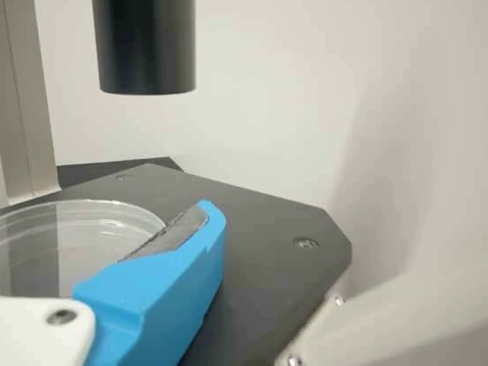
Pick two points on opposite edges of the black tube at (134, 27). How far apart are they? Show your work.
Actual size ≈ 4.4 cm
Edge pixels: (95, 27), (193, 27)
Size in pixels = 193 - 95 = 98 px
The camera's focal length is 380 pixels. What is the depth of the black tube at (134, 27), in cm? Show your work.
Depth = focal length × actual size / size in pixels = 380 × 4.4 / 98 = 17.1 cm
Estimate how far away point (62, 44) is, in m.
0.93
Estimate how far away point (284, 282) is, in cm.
17.1
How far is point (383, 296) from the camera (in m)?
0.14
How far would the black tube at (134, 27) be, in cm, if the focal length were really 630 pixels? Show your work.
Depth = focal length × actual size / size in pixels = 630 × 4.4 / 98 = 28.3 cm
